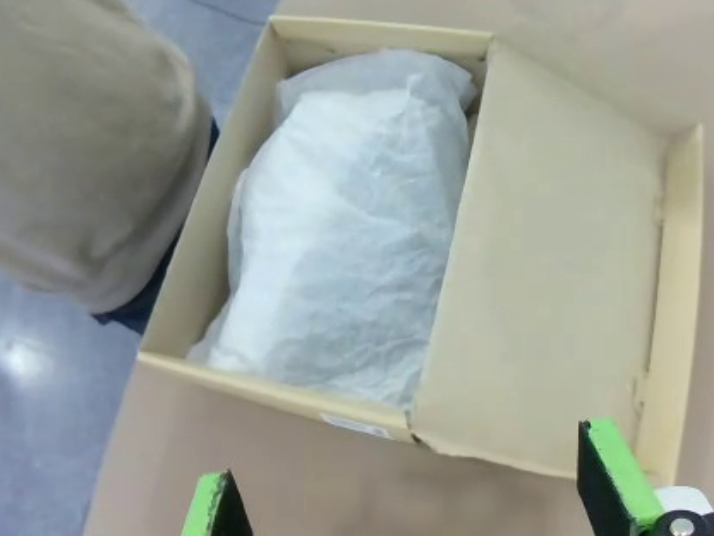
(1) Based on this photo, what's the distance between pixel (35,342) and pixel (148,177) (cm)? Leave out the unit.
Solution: 129.5
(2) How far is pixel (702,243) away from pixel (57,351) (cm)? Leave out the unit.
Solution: 160.1
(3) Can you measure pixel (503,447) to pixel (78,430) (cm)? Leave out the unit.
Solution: 142.0
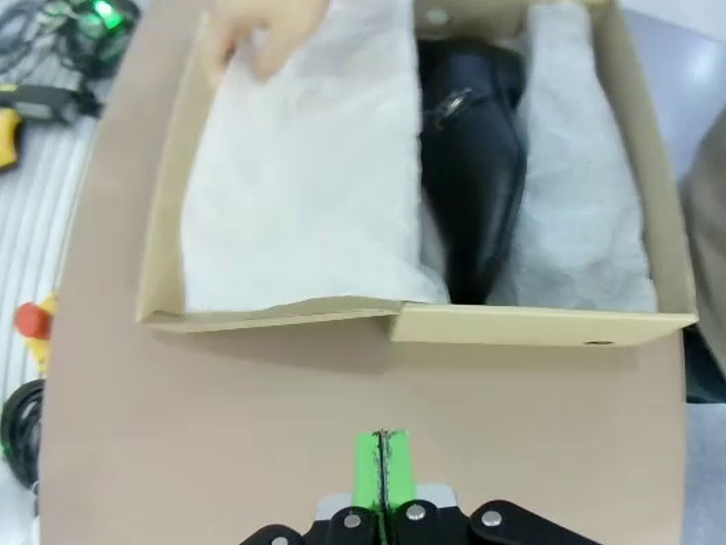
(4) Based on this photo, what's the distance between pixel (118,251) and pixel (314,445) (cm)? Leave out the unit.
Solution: 25.3
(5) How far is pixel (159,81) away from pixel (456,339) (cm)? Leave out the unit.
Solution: 39.3
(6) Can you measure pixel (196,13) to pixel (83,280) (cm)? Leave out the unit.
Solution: 31.2
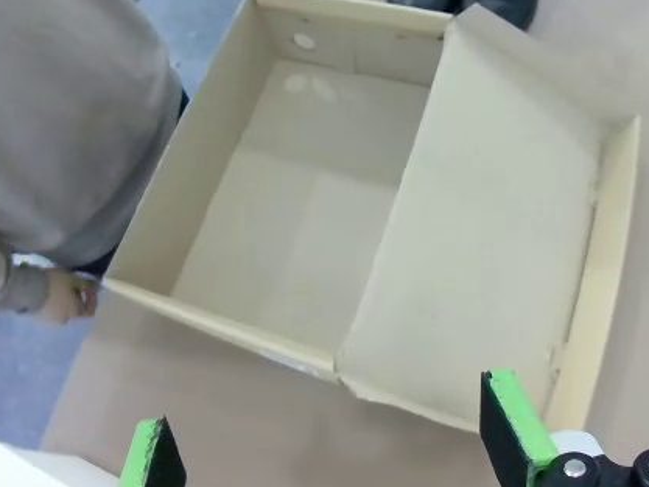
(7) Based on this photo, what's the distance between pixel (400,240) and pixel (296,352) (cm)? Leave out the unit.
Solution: 11.3
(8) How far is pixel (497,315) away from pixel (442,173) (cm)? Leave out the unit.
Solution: 12.5
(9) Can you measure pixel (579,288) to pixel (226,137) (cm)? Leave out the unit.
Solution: 38.6
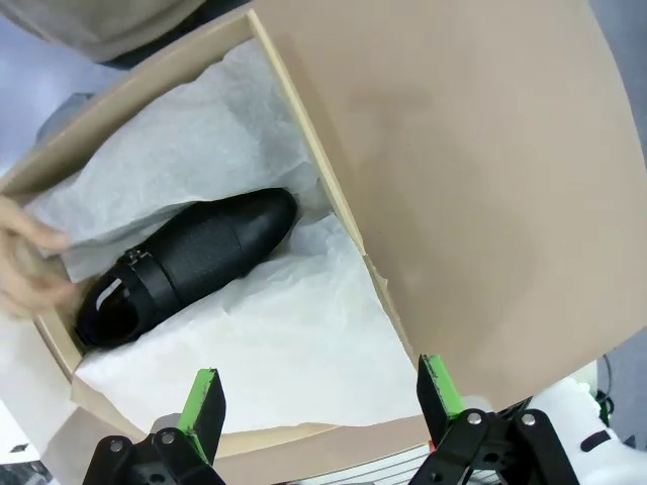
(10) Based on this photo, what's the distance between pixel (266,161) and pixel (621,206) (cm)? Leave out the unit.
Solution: 37.5
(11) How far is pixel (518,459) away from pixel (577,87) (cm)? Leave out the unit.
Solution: 38.2
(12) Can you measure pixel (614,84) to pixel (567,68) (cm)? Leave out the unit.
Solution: 6.4
